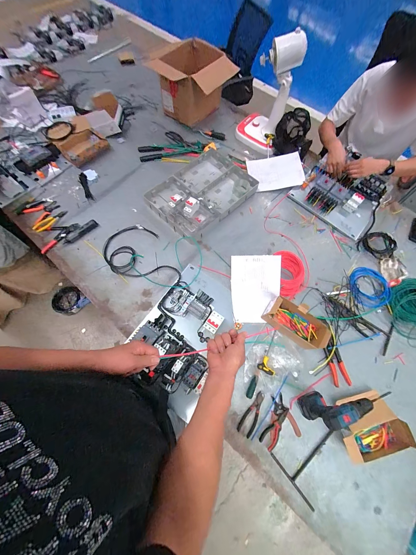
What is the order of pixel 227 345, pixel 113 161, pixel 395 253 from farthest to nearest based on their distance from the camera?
pixel 113 161 → pixel 395 253 → pixel 227 345

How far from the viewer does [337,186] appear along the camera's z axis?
1.082m

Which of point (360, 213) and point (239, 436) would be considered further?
point (360, 213)

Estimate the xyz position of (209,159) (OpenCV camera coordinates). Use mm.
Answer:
(10, -649, 1163)

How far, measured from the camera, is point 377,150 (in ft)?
3.825

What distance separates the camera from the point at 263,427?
0.750 meters

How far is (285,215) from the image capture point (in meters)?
1.083

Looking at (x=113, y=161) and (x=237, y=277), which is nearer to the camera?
(x=237, y=277)

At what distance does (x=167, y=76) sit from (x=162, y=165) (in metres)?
0.383

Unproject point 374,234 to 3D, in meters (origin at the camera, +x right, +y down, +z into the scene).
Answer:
(0.827, -0.213, 1.055)

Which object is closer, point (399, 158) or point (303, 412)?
point (303, 412)

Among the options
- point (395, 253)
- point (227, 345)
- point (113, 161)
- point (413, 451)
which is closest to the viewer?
point (227, 345)

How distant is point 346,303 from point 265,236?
1.528 ft

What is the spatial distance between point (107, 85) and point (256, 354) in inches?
65.00

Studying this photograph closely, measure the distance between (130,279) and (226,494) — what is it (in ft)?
4.049

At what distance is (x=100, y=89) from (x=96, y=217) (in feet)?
2.801

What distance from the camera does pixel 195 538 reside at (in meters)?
0.272

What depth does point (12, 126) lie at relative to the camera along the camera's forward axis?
3.846 feet

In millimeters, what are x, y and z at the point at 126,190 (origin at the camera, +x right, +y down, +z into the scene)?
(-424, -455, 1105)

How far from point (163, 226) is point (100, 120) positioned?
0.690m

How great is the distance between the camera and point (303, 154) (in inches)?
48.82

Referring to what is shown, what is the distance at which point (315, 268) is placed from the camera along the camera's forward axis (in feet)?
3.206

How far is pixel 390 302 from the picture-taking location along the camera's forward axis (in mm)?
926
